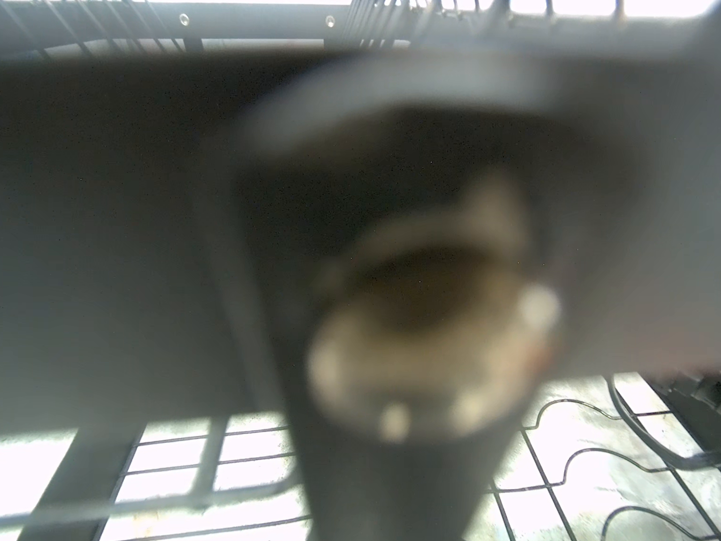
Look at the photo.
lens-to-surface at (374, 466) distance (millimetres) = 71
point-to-point distance the surface at (529, 403)–the surface at (379, 518) (millimetres) = 42
closest to lens, the surface at (558, 518) or the surface at (367, 528) = surface at (367, 528)
measured depth of the surface at (39, 473) (millimetres) = 233
